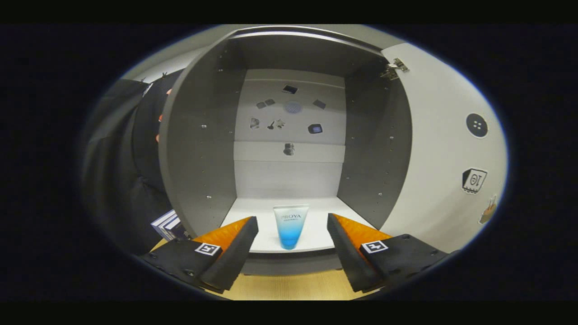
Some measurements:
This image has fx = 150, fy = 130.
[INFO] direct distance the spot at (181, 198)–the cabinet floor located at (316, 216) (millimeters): 348
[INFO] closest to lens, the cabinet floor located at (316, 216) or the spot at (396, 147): spot at (396, 147)
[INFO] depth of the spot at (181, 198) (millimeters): 166
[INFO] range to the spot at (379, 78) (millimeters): 266
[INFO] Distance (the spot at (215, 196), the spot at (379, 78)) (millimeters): 529
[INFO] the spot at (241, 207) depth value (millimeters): 425
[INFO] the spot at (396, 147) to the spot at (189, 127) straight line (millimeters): 389
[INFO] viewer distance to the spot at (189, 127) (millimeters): 181
